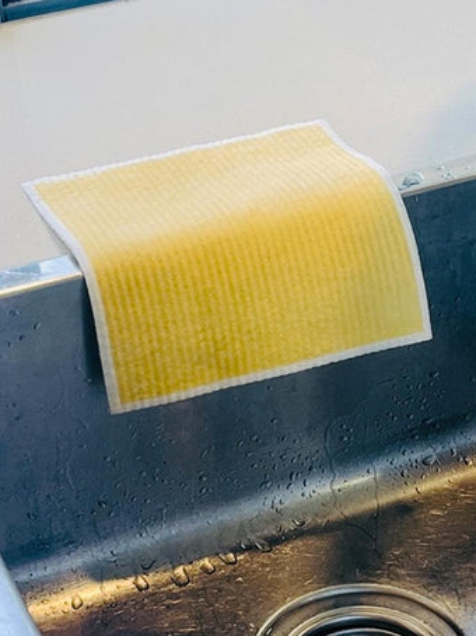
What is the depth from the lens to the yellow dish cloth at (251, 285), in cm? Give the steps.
Edges: (89, 296), (410, 219)
True span parallel to the image plane ≈ 20.7 cm
Span in the image = sqrt((410 - 89)^2 + (296 - 219)^2) = 330 px
Focal length ≈ 1270 px
Depth = focal length * true span / span in the image = 1270 * 20.7 / 330 = 79.7 cm
